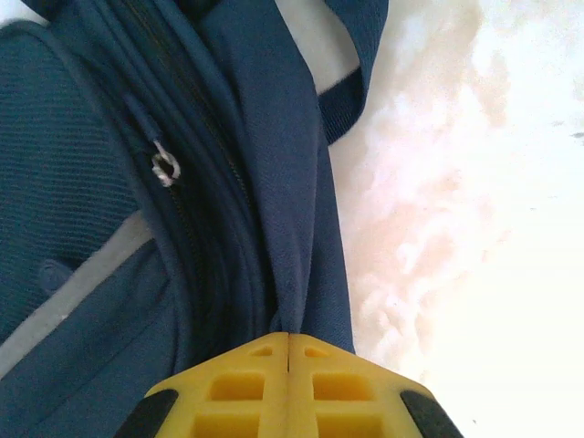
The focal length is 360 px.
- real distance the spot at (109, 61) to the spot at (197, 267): 8 cm
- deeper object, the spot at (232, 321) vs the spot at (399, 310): the spot at (399, 310)
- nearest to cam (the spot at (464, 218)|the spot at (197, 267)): the spot at (197, 267)
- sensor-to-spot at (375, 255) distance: 16 cm
